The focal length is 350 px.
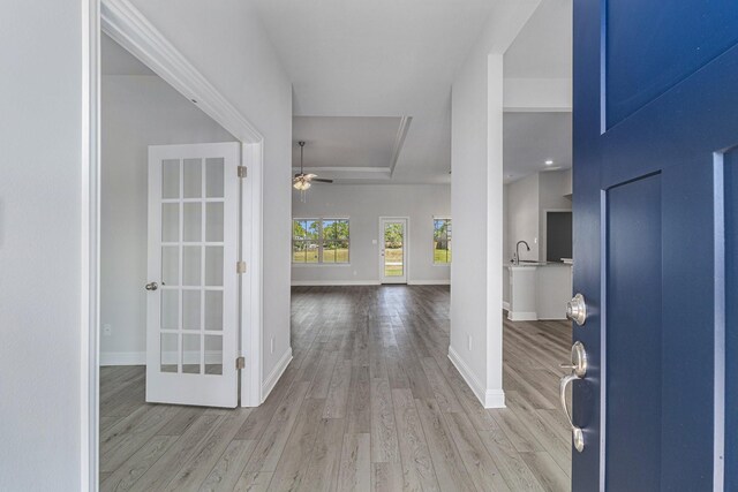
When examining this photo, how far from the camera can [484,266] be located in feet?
8.73

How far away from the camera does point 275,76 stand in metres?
3.06

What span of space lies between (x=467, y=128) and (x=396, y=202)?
7141 millimetres

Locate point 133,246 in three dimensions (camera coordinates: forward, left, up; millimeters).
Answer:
(3451, 2325, 0)

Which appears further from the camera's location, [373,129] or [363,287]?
[363,287]

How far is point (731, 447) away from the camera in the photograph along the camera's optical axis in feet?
1.41

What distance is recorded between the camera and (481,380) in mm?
2705

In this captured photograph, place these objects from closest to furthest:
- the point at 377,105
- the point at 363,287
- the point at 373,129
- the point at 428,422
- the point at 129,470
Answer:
the point at 129,470
the point at 428,422
the point at 377,105
the point at 373,129
the point at 363,287

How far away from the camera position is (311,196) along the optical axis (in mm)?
10141

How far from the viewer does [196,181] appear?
2619mm

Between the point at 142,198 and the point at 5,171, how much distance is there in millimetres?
2985

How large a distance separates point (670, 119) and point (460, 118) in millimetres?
3093

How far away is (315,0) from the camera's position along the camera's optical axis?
2406mm

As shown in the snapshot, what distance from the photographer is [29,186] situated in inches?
35.1

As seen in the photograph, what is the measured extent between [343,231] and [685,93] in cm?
994

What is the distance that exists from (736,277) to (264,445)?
2298 millimetres

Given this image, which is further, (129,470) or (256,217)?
(256,217)

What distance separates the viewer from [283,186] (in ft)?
10.9

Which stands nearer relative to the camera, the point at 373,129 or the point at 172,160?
the point at 172,160

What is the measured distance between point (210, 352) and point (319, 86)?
9.10 ft

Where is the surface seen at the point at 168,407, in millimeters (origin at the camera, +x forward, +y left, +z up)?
(2598, 1485, -1198)

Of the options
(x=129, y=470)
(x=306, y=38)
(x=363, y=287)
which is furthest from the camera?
(x=363, y=287)

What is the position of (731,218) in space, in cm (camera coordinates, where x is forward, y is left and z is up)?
(44, -45, 3)
